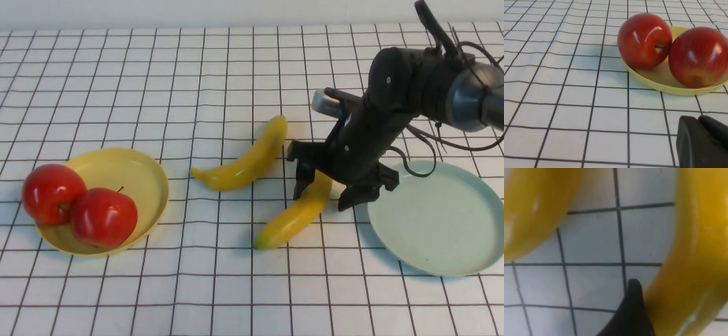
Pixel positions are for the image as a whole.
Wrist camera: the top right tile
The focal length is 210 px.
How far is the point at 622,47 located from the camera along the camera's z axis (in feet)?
1.04

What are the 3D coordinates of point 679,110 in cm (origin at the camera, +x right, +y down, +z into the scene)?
(8.7, 3.1, 28.7)

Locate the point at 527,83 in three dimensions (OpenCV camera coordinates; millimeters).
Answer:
(-134, -5, 325)

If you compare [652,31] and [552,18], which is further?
[552,18]

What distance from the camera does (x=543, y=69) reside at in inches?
13.86

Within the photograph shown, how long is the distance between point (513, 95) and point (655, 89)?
205mm

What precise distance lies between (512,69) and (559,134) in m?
0.17

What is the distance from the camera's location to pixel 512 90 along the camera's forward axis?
0.32 meters

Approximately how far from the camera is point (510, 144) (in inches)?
9.72

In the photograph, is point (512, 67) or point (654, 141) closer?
point (654, 141)

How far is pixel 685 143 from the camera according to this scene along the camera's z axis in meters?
0.09

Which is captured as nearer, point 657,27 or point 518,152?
point 518,152

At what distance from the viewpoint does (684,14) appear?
1.718 ft

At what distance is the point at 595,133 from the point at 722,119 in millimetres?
164

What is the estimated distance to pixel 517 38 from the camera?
0.43 m

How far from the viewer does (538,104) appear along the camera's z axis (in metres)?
0.29

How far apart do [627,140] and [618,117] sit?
3.7cm
